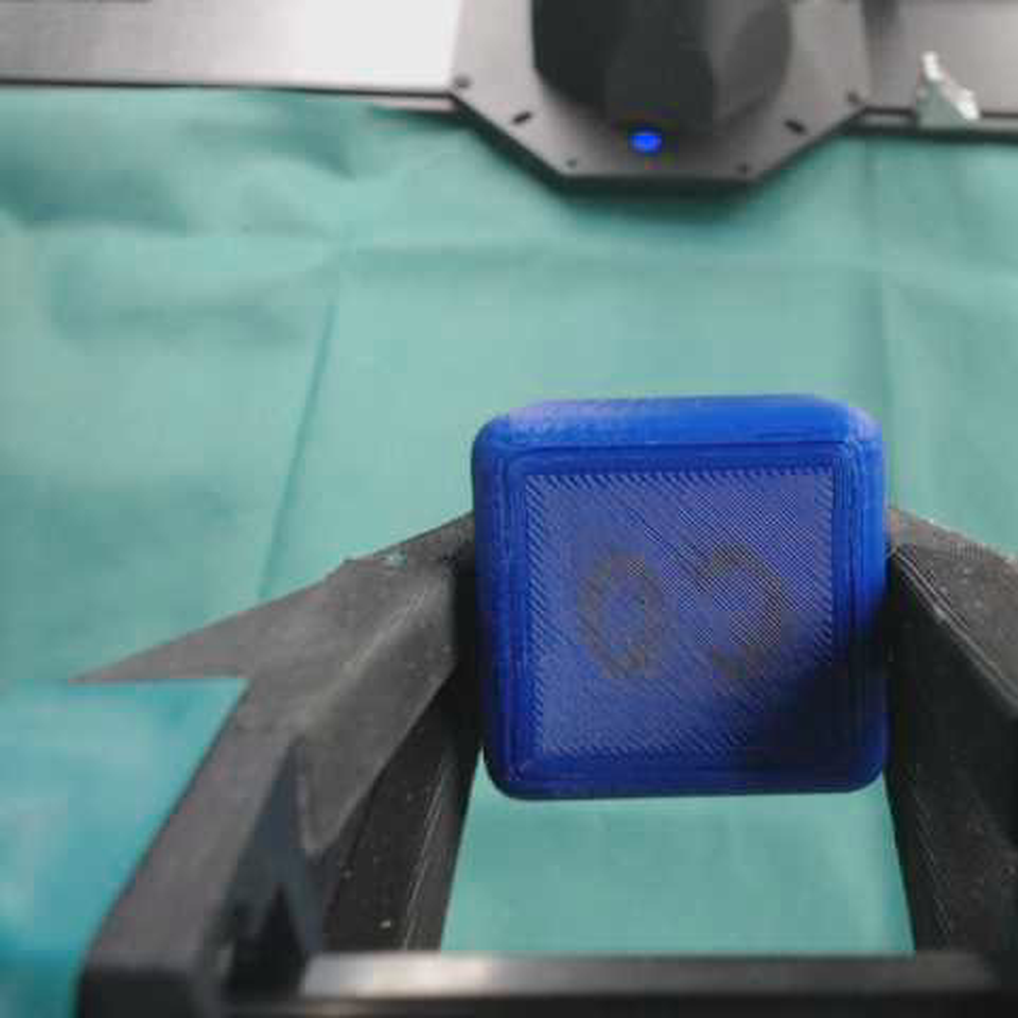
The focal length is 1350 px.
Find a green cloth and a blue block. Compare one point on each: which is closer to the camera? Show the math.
Green cloth: pixel (276, 302), depth ≈ 58.6 cm
Blue block: pixel (681, 552), depth ≈ 14.2 cm
Comparison: 14.2 < 58.6
Closer to the camera: blue block
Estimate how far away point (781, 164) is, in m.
0.625
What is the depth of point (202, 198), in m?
0.622
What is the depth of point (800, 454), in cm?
14.0
